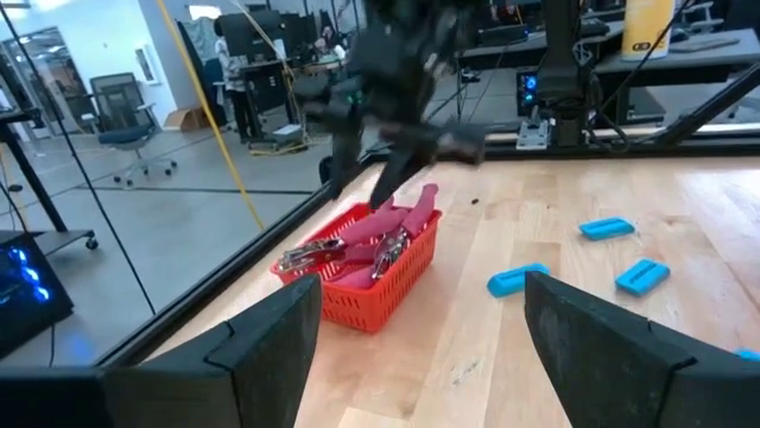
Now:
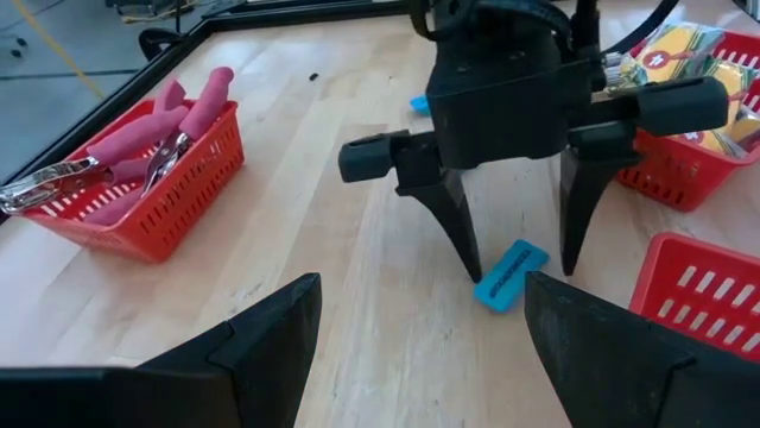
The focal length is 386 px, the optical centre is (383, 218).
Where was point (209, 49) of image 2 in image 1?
[372, 175]
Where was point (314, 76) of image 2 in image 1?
[475, 201]
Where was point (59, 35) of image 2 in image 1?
[202, 160]
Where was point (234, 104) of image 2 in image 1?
[439, 212]
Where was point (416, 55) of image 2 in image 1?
[566, 192]
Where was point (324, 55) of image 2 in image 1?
[480, 186]
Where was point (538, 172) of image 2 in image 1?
[734, 297]
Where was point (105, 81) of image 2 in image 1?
[228, 197]
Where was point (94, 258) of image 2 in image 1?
hidden
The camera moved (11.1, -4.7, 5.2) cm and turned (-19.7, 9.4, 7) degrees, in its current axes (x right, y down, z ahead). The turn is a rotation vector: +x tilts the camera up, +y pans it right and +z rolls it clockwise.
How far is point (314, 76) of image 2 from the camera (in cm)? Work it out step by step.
Match in image 1: (475, 201)
Lens distortion: small
Without the rotation = (475, 201) rotated by (19.7, -9.4, -7) degrees = (403, 54)
Parallax in x = 403 - 314 = 89 px
Pixels from centre = 403 - 383 = 20 px
Depth = (focal length * move right - pixels from centre * move ahead) / parallax = (386 * 11.1 - 20 * 5.2) / 89 = (4284.6 - 104) / 89 = 4180.6 / 89 = 47.0 cm
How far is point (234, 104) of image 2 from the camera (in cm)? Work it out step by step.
Match in image 1: (439, 212)
Lens distortion: small
Without the rotation = (439, 212) rotated by (19.7, -9.4, -7) degrees = (367, 70)
Parallax in x = 367 - 234 = 133 px
Pixels from centre = 367 - 383 = -16 px
Depth = (focal length * move right - pixels from centre * move ahead) / parallax = (386 * 11.1 - (-16) * 5.2) / 133 = (4284.6 - (-83.2)) / 133 = 4367.8 / 133 = 32.8 cm
